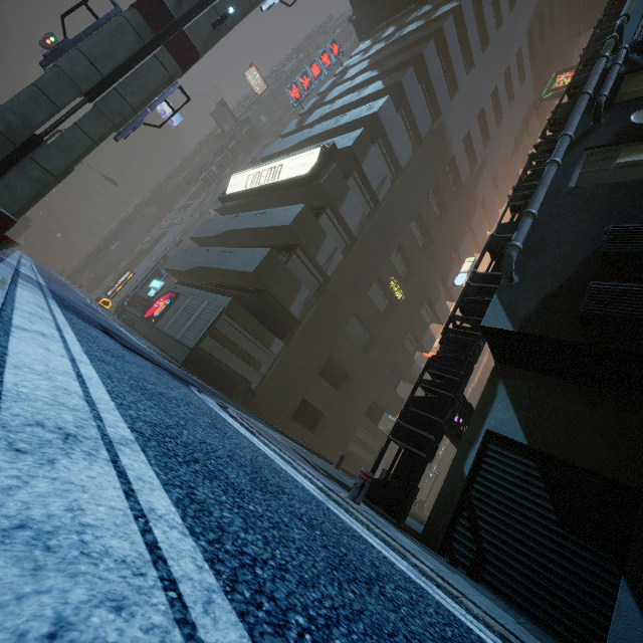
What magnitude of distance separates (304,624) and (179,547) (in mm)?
576

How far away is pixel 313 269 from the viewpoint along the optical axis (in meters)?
17.6

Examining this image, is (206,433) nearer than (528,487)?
Yes

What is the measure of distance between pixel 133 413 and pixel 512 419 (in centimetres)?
669

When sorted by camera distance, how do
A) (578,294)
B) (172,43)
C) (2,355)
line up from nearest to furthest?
(2,355)
(578,294)
(172,43)

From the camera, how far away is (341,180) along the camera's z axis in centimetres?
1716

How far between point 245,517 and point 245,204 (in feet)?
72.8

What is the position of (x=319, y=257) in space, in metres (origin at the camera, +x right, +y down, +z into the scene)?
(-0.08, -3.39, 17.08)

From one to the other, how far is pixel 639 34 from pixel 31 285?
53.5 ft

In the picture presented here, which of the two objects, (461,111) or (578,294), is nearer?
(578,294)

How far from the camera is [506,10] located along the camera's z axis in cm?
2591

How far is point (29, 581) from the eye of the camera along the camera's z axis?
764 millimetres

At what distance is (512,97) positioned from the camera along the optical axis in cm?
2966

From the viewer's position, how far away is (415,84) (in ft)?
65.3

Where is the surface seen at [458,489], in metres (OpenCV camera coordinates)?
(2.65, 3.26, 6.22)

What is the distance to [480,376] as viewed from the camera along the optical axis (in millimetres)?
45344

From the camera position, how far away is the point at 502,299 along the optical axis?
6.39m

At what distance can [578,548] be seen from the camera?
5.00 meters

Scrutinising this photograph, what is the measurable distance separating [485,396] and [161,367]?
7517 millimetres

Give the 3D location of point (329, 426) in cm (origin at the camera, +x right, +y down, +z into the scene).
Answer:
(47, 650, 1989)

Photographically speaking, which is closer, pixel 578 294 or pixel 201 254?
pixel 578 294

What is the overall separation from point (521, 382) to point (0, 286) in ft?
29.4

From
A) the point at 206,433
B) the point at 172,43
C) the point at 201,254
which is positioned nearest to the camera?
the point at 206,433
